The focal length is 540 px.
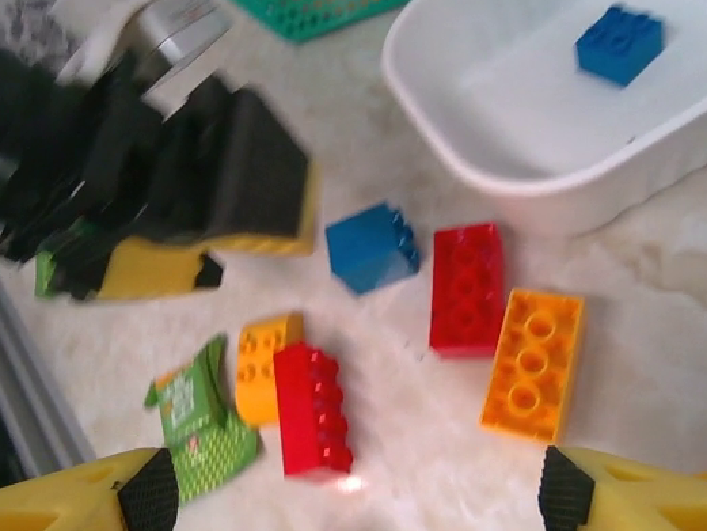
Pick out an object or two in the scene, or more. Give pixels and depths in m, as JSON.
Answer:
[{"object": "red brick", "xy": [311, 410], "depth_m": 0.251}]

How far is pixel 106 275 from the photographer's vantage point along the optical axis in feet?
0.767

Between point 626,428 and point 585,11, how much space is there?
245 mm

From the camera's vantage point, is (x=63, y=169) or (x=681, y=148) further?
(x=681, y=148)

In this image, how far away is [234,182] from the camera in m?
0.175

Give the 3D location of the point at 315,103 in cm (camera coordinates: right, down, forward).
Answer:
(-2.8, -12.1, 40.1)

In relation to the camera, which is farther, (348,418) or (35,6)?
(35,6)

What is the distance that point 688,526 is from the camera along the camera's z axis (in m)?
0.069

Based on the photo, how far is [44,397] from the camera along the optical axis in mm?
393

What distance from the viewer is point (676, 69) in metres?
0.279

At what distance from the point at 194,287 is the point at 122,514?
0.200 m

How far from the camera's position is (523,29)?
1.073 feet

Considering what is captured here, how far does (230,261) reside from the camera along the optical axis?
36.5 centimetres

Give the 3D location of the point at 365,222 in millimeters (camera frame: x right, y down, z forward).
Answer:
(7, -23, 287)

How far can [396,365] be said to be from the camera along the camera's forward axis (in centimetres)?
27.6

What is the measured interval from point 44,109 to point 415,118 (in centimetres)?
15.7

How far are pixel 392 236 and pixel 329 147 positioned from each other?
0.123 metres

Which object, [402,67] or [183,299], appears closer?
[402,67]
